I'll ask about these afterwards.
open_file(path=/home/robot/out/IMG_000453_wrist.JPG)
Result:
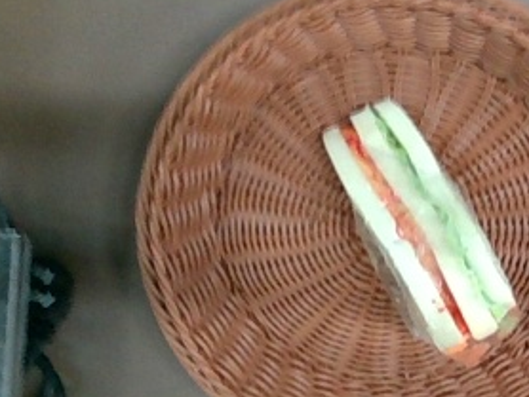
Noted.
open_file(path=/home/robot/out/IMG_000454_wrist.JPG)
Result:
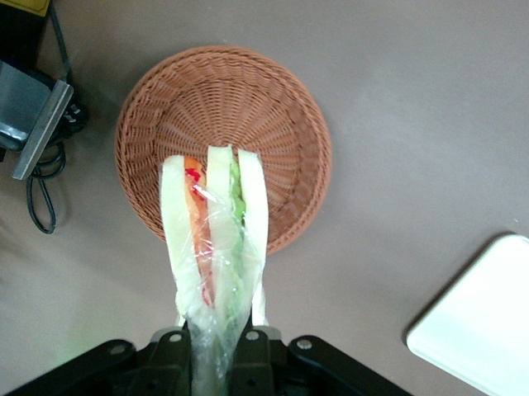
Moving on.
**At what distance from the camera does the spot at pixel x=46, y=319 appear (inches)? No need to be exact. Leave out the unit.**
24

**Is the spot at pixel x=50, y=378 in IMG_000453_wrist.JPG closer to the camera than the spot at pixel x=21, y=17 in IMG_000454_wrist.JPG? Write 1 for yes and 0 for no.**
0

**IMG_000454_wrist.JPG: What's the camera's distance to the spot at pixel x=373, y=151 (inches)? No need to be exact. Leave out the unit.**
18

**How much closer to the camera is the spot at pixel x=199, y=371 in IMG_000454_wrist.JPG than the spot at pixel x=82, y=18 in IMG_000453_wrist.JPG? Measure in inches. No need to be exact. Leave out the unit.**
14

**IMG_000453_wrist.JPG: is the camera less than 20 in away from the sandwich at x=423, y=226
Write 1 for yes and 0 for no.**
1

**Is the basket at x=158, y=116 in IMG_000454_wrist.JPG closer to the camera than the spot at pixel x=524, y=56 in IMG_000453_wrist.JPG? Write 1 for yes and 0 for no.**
0

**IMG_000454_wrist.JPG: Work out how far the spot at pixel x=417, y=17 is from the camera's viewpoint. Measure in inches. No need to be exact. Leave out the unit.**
16

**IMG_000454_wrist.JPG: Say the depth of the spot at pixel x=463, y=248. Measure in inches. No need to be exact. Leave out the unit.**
20

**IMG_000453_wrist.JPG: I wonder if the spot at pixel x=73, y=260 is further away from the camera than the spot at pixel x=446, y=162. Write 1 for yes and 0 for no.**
1

